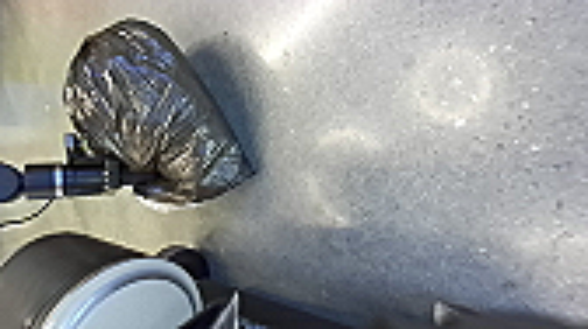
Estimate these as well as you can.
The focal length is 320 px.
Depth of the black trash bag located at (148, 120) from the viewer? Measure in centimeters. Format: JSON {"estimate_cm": 47.7}
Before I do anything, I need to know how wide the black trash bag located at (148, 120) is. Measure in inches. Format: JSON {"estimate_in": 8.1}
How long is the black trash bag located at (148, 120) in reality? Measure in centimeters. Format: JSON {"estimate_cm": 29.1}
